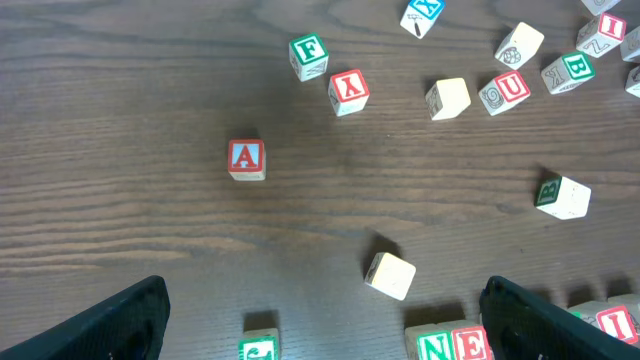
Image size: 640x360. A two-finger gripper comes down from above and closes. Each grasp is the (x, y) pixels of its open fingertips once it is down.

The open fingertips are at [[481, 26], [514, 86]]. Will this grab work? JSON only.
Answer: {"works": false, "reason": "slips"}

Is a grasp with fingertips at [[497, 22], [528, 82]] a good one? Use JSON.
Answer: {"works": true}

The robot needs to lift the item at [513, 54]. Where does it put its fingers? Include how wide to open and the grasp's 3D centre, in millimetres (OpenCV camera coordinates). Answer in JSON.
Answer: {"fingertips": [[492, 37], [532, 64]], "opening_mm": 54, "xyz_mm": [215, -146, 364]}

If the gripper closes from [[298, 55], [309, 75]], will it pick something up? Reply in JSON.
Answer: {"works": false, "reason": "too_narrow"}

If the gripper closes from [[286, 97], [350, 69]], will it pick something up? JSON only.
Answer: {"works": false, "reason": "slips"}

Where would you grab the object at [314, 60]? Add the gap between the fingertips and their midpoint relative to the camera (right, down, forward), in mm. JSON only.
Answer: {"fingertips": [[284, 72], [330, 55]], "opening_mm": 53, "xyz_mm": [-15, -121, 338]}

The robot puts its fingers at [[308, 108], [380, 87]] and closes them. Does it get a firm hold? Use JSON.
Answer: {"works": true}

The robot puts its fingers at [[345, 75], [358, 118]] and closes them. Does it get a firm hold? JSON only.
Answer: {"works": true}

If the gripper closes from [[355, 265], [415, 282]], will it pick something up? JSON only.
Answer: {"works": true}

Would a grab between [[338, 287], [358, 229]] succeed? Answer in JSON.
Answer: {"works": false, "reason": "misses"}

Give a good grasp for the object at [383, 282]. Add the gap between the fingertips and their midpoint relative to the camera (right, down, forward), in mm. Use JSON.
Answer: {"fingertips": [[358, 260], [412, 288]], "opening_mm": 54, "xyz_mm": [57, 85, 294]}

